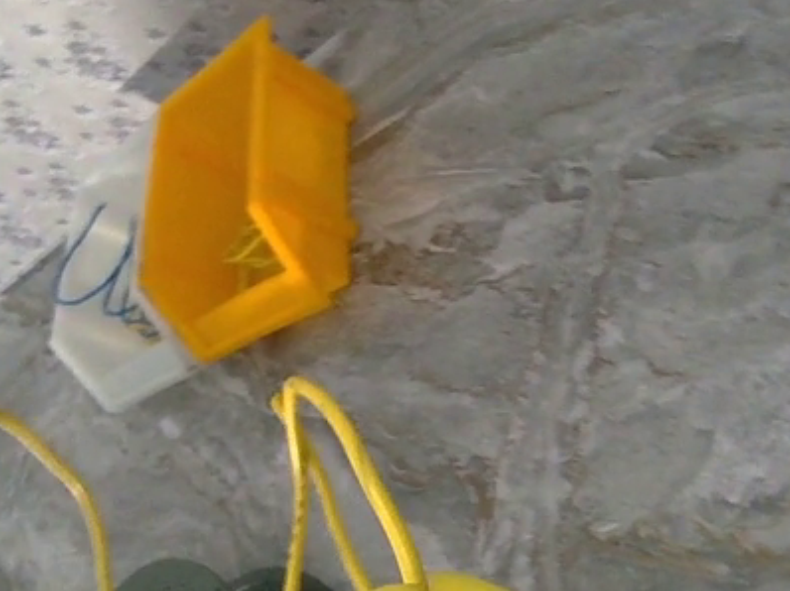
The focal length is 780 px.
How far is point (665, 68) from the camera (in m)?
0.348
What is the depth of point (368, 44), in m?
0.523
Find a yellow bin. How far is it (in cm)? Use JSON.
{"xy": [270, 231], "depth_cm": 41.3}
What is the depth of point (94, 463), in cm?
63.0
